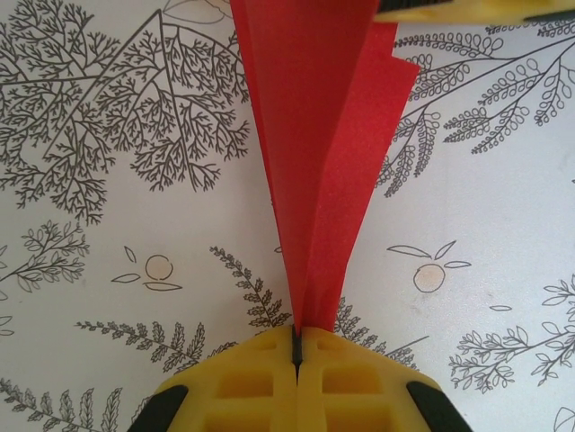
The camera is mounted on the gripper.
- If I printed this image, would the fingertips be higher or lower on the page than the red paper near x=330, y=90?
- lower
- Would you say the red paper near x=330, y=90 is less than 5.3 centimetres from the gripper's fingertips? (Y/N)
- N
